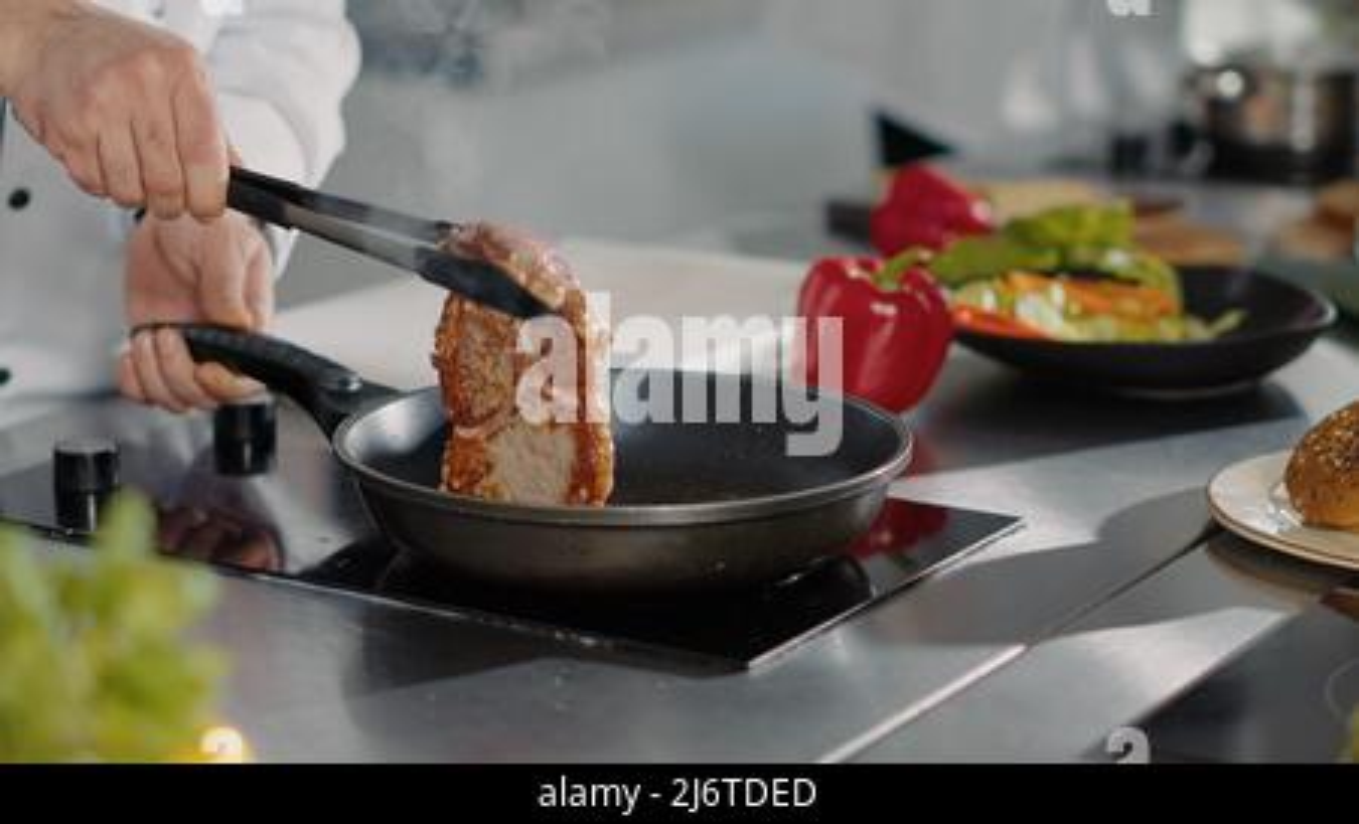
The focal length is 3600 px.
In real life, the pan interior is about 0.28 metres long.
The piece of cooked meat measures 0.08 metres across.
At its longest, the piece of cooked meat measures roughly 0.13 metres.
Straight-line distance, the black frying pan handle seen at (282, 369) to the pan interior seen at (659, 445): 0.20 metres.
The red bell pepper seen at (877, 327) is roughly 0.09 metres across.
